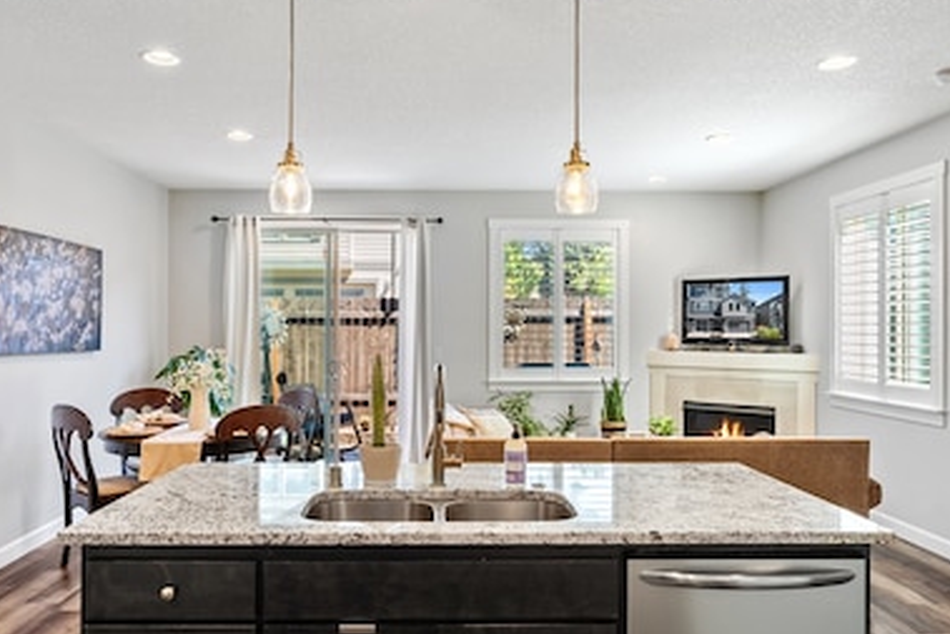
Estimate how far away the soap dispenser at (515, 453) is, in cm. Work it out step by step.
Edges: (515, 426), (515, 487)
True size: about 18.1 cm
Apparent size = 487 - 426 = 61 px
Focal length: about 840 px
Distance from the camera = focal length * true size / apparent size = 840 * 18.1 / 61 = 249.2 cm
